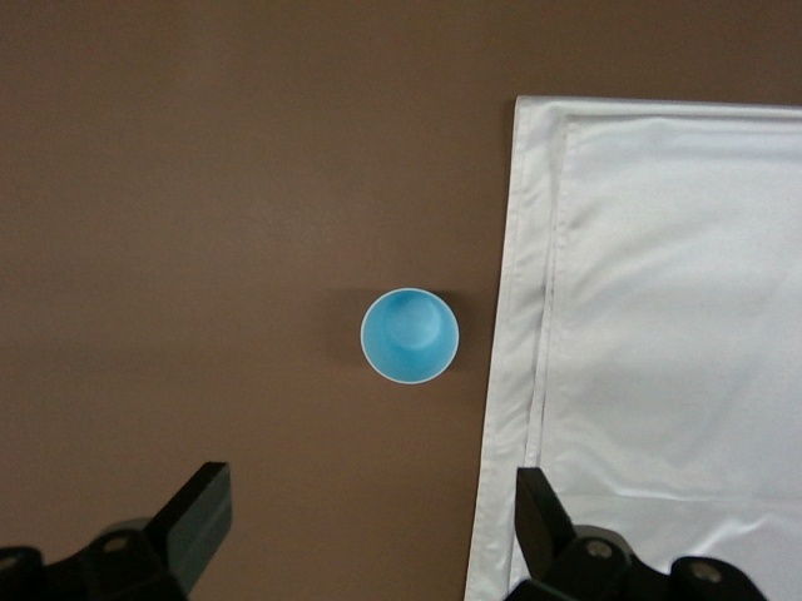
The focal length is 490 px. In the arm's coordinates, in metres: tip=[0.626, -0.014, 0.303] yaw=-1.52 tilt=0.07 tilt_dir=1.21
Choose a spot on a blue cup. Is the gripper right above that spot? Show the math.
Blue cup: pixel (410, 331)
Spot straight below the gripper: (413, 353)
Offset right in the image ≈ -0.003 m
Offset up in the image ≈ 0.019 m
Image right, in the arm's axes = (cos(yaw), sin(yaw)) = (cos(-1.52), sin(-1.52)) = (0.051, -0.999)
Image up, in the arm's axes = (-sin(yaw), cos(yaw)) = (0.999, 0.051)
Move = offset right * image right + offset up * image up = -0.003 * (0.051, -0.999) + 0.019 * (0.999, 0.051) = (0.019, 0.004) m
New position = tip + move = (0.626, -0.014) + (0.019, 0.004) = (0.645, -0.010) m
Length of the move = sqrt(0.019^2 + 0.004^2) = 0.019 m
Lined up (within 0.02 m)? 0.019 < 0.02, so yes
